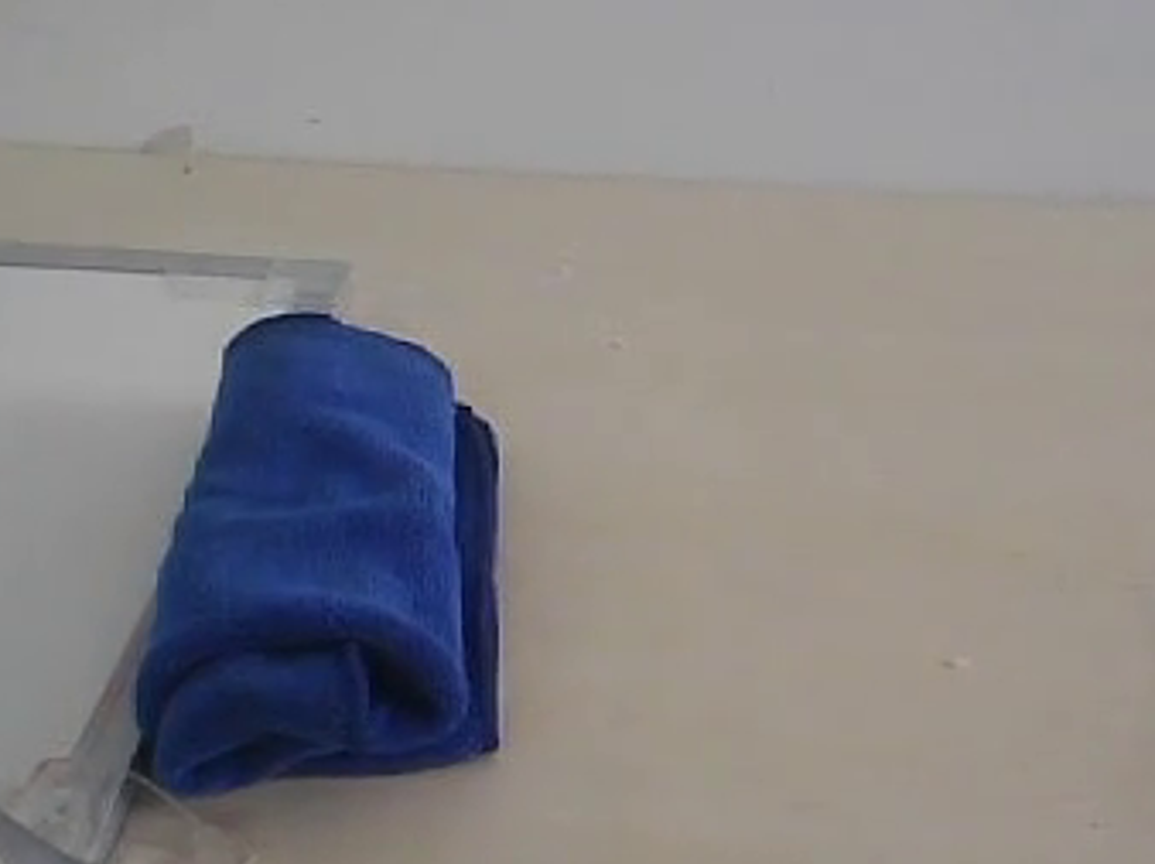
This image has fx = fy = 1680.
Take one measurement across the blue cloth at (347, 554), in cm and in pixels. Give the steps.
Physical size: about 8.3 cm
Edges: (169, 554), (493, 554)
Size in the image = 493 - 169 = 324 px
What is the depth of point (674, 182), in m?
0.666
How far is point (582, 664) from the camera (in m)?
0.421
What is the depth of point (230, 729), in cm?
36.2
